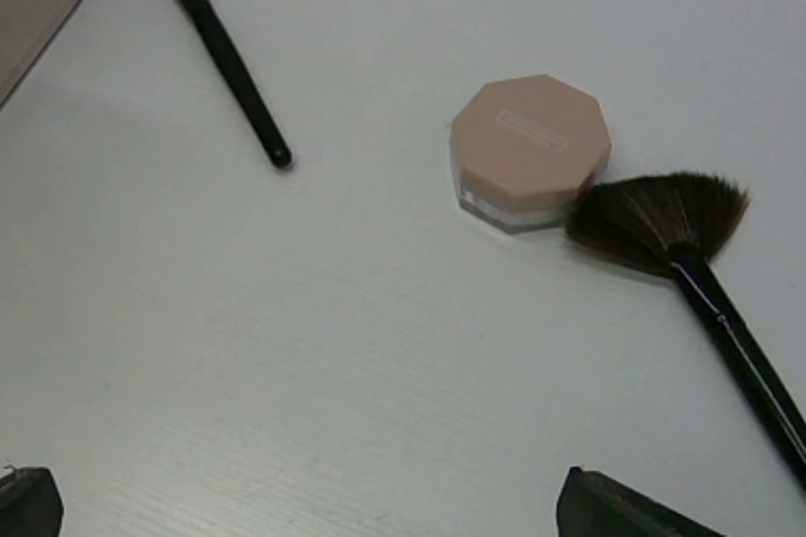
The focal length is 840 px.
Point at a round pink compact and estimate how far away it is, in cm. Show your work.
Position in the image: (532, 148)
Opposite edges: (454, 163), (610, 141)
Apparent size = √((610 − 454)² + (163 − 141)²) = 158 px
Actual size ≈ 6.5 cm
Depth = focal length × actual size / apparent size = 840 × 6.5 / 158 = 34.6 cm
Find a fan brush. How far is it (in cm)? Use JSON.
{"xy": [715, 318], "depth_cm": 32.7}
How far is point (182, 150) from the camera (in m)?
0.414
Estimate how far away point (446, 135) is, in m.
0.395
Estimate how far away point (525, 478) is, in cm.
32.2
